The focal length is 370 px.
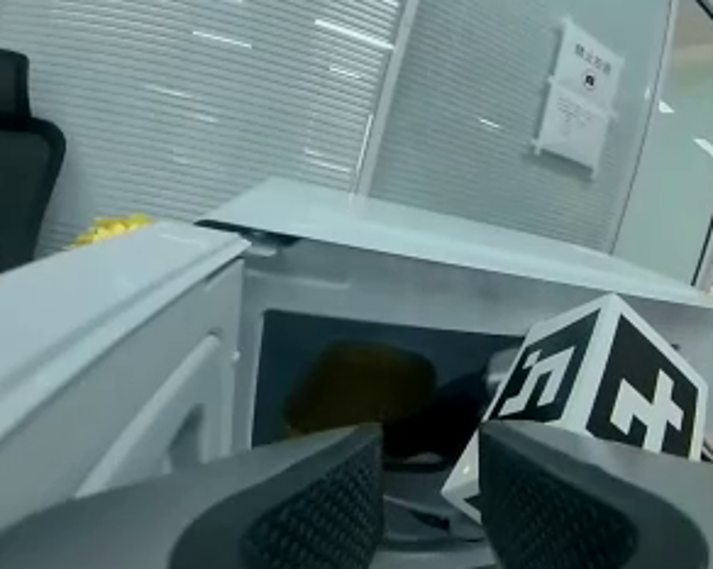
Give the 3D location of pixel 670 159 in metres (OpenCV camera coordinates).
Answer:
(1.400, -0.548, 1.228)

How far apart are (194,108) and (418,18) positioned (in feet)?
2.03

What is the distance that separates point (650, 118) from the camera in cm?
107.8

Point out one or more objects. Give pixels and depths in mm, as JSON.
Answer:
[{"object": "microwave", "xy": [452, 264], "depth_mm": 156}]

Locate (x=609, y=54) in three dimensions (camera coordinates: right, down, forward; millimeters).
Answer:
(874, -818, 960)

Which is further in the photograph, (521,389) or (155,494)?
(521,389)

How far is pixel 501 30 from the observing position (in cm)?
87.5

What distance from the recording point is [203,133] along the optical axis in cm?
82.7

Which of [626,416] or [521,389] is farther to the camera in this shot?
[521,389]

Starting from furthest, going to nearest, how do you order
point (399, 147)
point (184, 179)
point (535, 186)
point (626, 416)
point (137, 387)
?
point (535, 186) > point (399, 147) > point (184, 179) > point (626, 416) > point (137, 387)

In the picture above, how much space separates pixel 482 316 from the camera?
169 millimetres

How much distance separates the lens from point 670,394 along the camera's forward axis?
105 millimetres

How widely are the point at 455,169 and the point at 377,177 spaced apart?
0.24 m

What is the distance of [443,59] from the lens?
880 millimetres

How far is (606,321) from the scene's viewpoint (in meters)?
0.11

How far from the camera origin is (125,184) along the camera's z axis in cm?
82.7

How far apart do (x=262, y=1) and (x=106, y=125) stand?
470mm

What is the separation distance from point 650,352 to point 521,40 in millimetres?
1162
